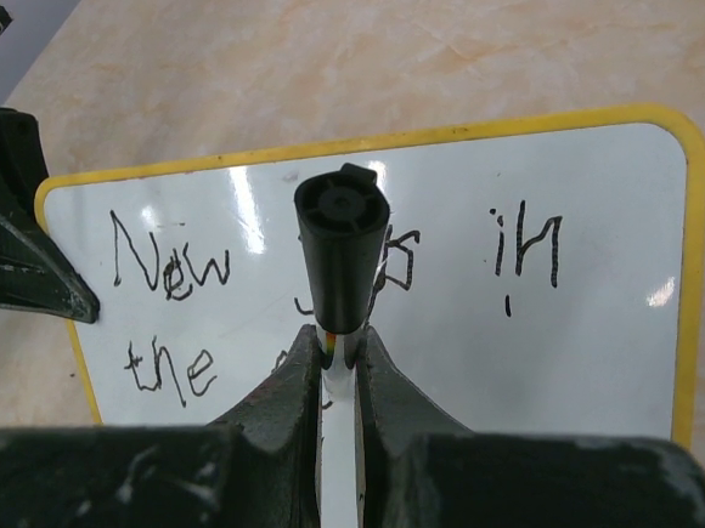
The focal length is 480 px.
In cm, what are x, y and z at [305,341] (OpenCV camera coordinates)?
(-1.3, 2.2, 13.2)

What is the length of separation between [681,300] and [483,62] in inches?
10.53

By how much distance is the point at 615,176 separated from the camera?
154 millimetres

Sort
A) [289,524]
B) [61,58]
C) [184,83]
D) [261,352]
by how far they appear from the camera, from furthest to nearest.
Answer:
1. [61,58]
2. [184,83]
3. [261,352]
4. [289,524]

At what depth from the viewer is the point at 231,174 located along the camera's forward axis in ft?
0.681

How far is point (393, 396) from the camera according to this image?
9.4 cm

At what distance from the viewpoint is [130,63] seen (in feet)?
1.771

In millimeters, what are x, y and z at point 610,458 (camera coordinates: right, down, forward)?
(18, 14, 33)

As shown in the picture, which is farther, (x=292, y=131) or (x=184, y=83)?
(x=184, y=83)

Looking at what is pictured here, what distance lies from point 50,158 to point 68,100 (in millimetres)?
83

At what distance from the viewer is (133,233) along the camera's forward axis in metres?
0.237

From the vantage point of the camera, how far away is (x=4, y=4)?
0.617 meters

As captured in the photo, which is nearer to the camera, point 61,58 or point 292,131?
point 292,131

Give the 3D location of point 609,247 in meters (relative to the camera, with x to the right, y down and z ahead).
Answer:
(0.087, -0.006, 0.160)

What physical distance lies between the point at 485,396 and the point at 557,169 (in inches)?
3.63

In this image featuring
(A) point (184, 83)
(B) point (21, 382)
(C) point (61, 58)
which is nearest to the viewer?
(B) point (21, 382)

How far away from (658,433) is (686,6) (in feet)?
1.006

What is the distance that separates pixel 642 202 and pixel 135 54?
56.5 cm

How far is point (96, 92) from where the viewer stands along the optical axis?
54.1 centimetres

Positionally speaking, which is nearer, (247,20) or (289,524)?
(289,524)

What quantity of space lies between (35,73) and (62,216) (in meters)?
0.490

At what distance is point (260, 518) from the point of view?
0.176ft

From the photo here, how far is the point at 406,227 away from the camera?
18.5 centimetres
